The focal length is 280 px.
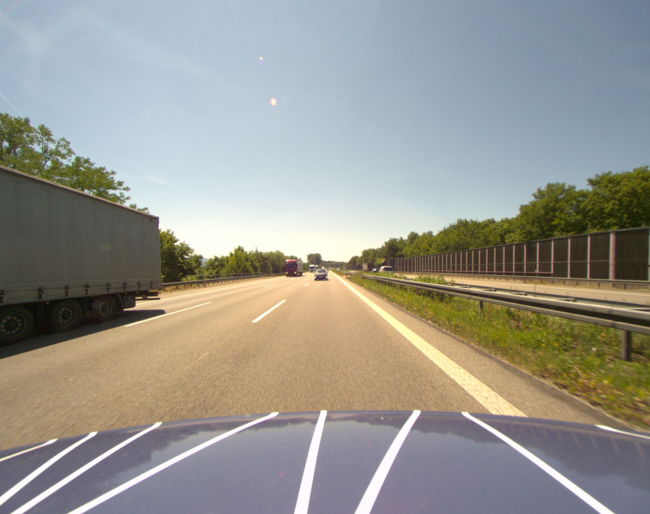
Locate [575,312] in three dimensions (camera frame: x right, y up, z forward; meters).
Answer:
(4.74, -1.06, 5.18)

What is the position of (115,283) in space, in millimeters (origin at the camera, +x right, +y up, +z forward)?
(-7132, -912, 9318)

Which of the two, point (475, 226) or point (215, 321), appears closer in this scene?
point (215, 321)

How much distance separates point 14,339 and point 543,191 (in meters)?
44.7

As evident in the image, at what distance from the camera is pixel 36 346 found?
260 inches

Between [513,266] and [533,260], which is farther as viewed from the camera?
[513,266]

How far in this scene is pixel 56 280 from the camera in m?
7.30

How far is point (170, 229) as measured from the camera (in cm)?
3415

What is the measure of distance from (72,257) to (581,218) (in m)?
41.2

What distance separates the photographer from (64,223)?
7725 mm

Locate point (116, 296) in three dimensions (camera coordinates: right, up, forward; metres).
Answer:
(-7.18, -1.39, 9.38)

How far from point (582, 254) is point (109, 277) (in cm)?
3548

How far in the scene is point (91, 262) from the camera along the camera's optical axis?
27.7ft

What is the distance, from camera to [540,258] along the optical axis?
102ft

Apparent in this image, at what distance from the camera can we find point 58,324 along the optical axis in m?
7.34

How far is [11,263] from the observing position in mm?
6300

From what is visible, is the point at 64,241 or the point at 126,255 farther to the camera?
the point at 126,255

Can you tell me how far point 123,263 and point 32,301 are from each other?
326 centimetres

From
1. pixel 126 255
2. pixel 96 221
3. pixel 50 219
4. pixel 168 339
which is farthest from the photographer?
pixel 126 255

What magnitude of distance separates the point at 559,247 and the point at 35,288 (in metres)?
38.1

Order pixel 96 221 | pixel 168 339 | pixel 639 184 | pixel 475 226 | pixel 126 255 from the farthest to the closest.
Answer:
pixel 475 226, pixel 639 184, pixel 126 255, pixel 96 221, pixel 168 339

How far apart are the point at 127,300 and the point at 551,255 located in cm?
3688

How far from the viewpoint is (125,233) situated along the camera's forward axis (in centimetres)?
997
